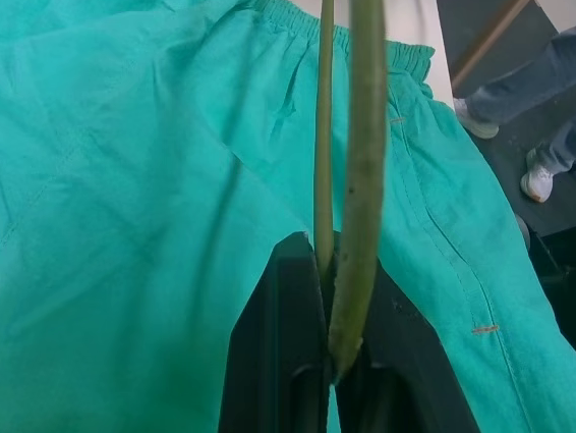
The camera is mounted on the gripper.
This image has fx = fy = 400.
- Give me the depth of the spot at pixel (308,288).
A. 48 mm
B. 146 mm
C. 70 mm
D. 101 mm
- C
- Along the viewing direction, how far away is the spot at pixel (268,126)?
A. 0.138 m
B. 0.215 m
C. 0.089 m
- B
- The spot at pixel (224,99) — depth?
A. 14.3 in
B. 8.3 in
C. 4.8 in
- B
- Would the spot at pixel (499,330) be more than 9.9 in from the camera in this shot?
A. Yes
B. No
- B
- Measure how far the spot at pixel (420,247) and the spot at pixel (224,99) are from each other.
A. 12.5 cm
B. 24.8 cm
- A
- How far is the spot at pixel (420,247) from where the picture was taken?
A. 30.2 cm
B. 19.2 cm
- B
